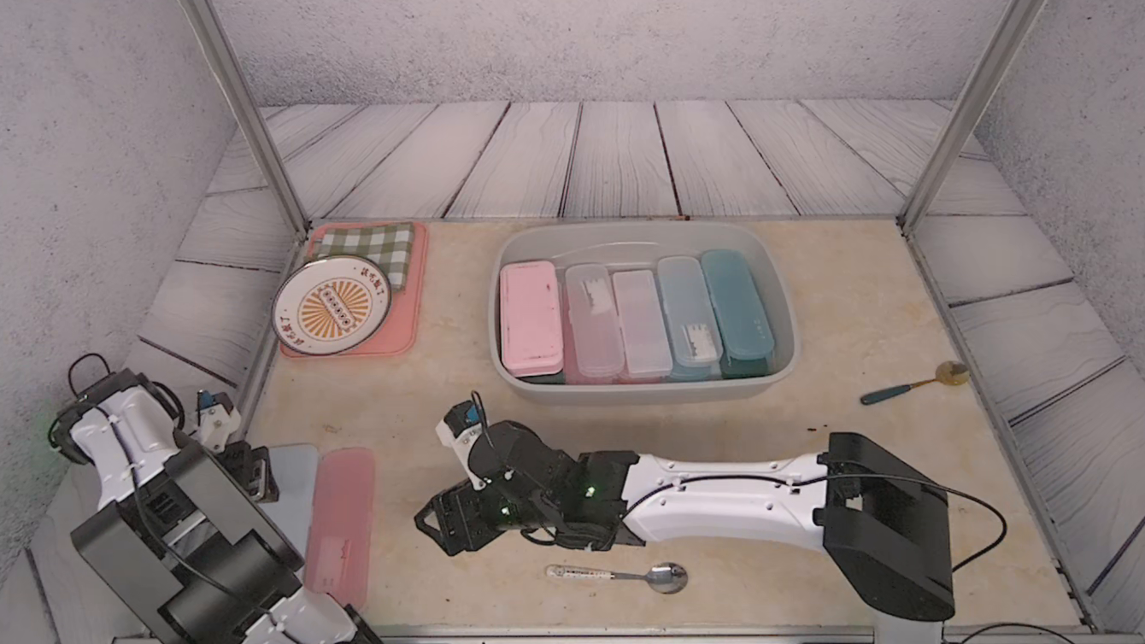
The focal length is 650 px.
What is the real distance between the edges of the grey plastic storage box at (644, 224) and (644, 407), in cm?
31.9
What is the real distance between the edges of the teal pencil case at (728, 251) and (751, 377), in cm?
23.2
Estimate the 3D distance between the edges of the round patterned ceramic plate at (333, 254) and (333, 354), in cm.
18.1
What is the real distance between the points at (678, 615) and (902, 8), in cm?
90.4
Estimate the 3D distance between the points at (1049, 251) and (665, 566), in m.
0.698
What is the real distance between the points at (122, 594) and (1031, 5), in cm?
121.9
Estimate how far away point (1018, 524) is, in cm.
87.3
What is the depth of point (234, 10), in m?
0.950
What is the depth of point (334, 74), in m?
1.038
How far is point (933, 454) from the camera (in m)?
0.928
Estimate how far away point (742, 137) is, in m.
1.136
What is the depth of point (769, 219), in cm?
125.9
